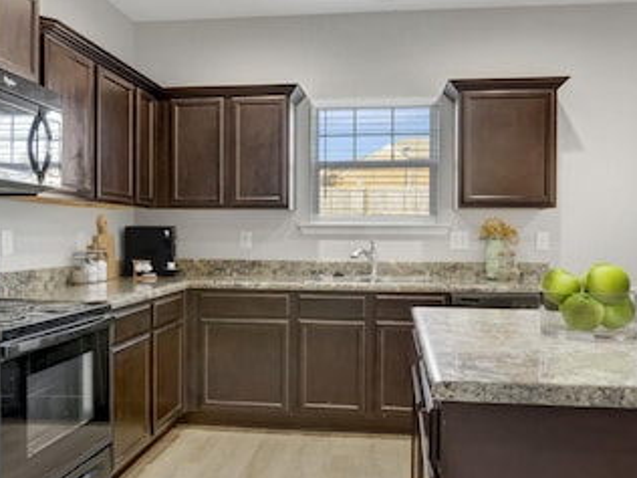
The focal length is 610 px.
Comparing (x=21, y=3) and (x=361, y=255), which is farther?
(x=361, y=255)

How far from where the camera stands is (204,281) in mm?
3856

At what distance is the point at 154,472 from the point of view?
311cm

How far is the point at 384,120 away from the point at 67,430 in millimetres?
2977

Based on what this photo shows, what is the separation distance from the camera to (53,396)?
87.9 inches

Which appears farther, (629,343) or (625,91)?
(625,91)

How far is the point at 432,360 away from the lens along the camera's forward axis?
141 cm

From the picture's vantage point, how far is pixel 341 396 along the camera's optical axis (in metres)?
3.71

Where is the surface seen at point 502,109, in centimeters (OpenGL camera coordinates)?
(118, 83, -396)

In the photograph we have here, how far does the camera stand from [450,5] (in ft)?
13.8

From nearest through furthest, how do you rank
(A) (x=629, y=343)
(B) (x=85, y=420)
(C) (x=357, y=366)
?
1. (A) (x=629, y=343)
2. (B) (x=85, y=420)
3. (C) (x=357, y=366)

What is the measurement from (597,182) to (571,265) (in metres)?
0.58

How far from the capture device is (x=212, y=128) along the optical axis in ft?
13.5

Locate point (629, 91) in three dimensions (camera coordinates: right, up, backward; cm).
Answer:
(208, 98, -416)

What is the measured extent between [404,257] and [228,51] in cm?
196

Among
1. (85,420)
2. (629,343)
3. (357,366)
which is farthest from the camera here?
(357,366)

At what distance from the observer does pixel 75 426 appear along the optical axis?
2.39 m

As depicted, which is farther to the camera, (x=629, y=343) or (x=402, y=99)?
(x=402, y=99)

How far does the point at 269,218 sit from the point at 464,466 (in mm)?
3242

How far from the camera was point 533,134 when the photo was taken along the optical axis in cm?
394

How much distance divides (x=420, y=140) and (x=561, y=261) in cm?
127

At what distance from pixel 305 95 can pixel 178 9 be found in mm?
1070

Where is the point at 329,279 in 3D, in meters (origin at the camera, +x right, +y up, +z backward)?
(0.07, -0.27, -4.03)
